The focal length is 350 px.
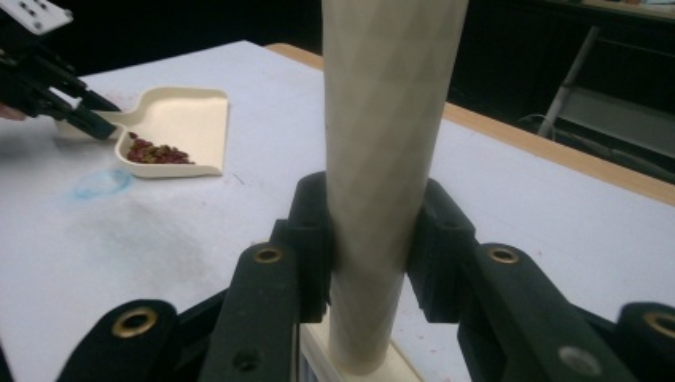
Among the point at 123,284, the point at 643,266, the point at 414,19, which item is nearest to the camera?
the point at 414,19

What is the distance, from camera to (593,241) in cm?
31.4

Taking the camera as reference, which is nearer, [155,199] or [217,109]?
[155,199]

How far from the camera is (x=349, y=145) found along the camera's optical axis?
2.76 inches

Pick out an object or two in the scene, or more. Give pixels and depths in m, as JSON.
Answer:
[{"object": "dustpan", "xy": [179, 115], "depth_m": 0.448}]

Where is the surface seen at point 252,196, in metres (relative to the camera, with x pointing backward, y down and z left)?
(-0.339, 0.006, 0.083)

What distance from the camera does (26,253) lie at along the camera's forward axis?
27.1cm

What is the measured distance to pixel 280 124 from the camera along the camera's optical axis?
45.2 centimetres

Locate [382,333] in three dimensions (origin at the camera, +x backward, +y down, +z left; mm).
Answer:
(-114, 47, -15)

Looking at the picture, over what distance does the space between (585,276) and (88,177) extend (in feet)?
1.533

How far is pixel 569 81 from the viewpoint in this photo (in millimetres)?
1372

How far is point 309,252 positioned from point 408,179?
27 millimetres

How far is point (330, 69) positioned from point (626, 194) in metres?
0.438

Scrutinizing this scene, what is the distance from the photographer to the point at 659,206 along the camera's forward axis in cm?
35.8

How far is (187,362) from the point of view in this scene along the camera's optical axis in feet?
0.199

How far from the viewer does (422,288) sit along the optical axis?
0.082m

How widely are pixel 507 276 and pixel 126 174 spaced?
383 mm

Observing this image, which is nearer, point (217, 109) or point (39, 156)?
point (39, 156)
